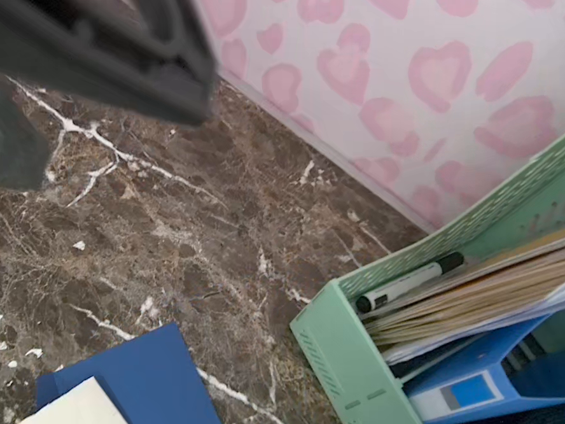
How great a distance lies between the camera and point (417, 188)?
559 mm

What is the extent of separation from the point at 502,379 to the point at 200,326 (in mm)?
229

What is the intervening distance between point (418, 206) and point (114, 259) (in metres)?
0.36

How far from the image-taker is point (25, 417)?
0.28 m

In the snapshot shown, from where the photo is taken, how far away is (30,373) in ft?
0.99

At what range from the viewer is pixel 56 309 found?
337 millimetres

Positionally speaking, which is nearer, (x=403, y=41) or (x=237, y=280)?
(x=237, y=280)

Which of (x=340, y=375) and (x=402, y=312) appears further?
(x=402, y=312)

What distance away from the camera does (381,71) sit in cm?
50.8

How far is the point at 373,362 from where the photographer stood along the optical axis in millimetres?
326

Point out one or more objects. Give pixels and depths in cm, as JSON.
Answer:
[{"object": "mint-green perforated plastic file rack", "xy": [343, 378], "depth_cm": 36.0}]

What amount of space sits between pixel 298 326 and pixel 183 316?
10.6cm

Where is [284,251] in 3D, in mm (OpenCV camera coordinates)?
(-2, 39, 455)

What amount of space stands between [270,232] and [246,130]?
13.6cm

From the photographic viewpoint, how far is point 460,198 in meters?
0.54

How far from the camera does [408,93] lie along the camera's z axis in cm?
50.8

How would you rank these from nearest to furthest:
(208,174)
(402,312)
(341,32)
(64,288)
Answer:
(64,288)
(402,312)
(208,174)
(341,32)

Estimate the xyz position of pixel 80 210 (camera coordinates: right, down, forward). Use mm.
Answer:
(-201, -2, 396)
